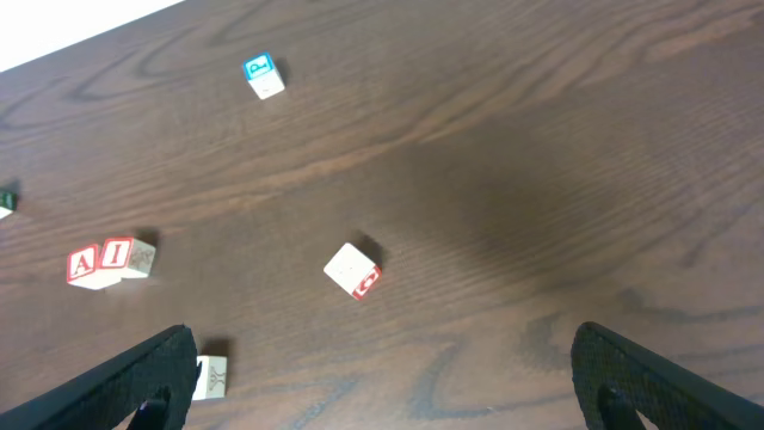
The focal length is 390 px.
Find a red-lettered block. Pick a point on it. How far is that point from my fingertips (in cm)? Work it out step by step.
Where the fingertips would meet: at (377, 355), depth ≈ 9.5 cm
Red-lettered block: at (88, 276), depth ≈ 34.7 cm
Forward = object depth − fingertip depth = 34.7 − 9.5 = 25.2 cm
Right of the fingertips ≈ -26.2 cm
Down from the fingertips ≈ 2.2 cm
Distance = √(forward² + right² + down²) = √(25.2² + (-26.2)² + 2.2²) = 36.4 cm
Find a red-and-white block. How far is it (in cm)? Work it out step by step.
Pixel: (351, 269)
Edges: (334, 256), (372, 286)
Size in the image = √((372 − 334)² + (286 − 256)²) = 48 px
True size ≈ 3.9 cm
Distance = focal length × true size ÷ size in the image = 390 × 3.9 ÷ 48 = 31.7 cm
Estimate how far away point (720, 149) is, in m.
0.312
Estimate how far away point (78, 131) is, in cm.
46.4
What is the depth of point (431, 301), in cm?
30.9
